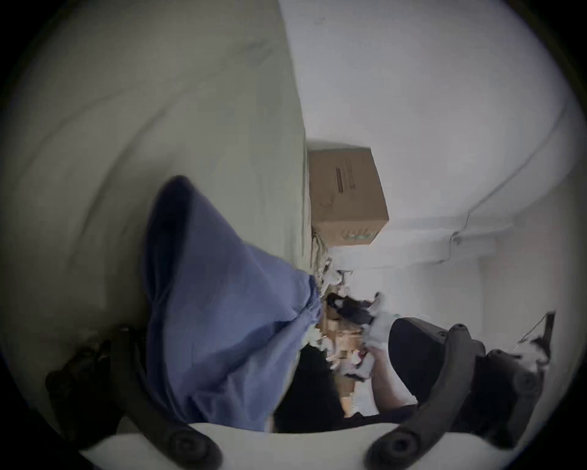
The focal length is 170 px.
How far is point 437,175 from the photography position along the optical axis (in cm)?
127.2

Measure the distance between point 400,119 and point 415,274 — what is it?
324.2cm

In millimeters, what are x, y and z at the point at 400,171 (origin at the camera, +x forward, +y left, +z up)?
(1334, -980, 592)

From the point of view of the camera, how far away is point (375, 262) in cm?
314.7

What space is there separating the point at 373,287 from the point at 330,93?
10.596 ft

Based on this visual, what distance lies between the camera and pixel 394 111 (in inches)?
31.02

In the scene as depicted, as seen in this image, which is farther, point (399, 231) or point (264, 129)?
point (399, 231)

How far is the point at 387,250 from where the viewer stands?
10.352 feet

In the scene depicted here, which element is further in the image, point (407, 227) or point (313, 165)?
point (407, 227)

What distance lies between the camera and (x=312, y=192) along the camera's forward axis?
1055 millimetres

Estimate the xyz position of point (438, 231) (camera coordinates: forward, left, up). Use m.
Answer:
(2.375, -2.547, 0.079)

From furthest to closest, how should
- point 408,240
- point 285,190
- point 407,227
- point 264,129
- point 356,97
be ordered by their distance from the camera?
point 408,240 → point 407,227 → point 356,97 → point 285,190 → point 264,129

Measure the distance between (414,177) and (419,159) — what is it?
0.277 m

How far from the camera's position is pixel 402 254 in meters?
3.060

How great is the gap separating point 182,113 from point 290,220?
1.260 ft

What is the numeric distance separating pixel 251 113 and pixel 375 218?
93.1cm

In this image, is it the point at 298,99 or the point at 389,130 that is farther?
the point at 389,130

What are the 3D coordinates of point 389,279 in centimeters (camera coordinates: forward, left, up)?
(307.4, -191.3, -86.3)

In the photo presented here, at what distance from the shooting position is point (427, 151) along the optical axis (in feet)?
3.377

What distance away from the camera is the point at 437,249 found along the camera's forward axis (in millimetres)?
2897

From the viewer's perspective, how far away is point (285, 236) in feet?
1.260

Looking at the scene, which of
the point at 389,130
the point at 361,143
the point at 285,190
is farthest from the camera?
the point at 361,143

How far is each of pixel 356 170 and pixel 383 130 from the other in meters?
0.374
